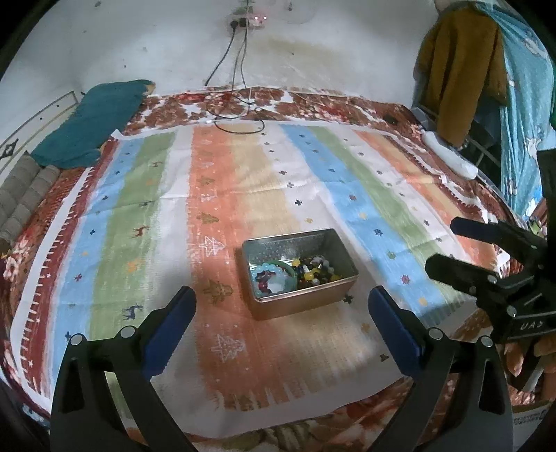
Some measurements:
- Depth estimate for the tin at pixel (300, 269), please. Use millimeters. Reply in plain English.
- The distance between the lens and the tin at pixel (300, 269) is 332 millimeters.
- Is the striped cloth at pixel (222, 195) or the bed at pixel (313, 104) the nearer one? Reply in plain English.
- Of the two, the striped cloth at pixel (222, 195) and the bed at pixel (313, 104), the one nearest the camera is the striped cloth.
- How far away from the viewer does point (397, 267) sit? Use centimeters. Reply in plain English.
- In camera coordinates, point (397, 267) has a depth of 36.5 centimeters.
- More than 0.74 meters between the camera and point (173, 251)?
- no
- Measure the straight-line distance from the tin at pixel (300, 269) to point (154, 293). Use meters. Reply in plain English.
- A string stretched from the tin at pixel (300, 269) to point (154, 293) would measure 0.230 meters.
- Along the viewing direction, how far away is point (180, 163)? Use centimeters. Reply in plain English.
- The estimated depth of point (180, 163) from the camera is 50.3 centimeters.
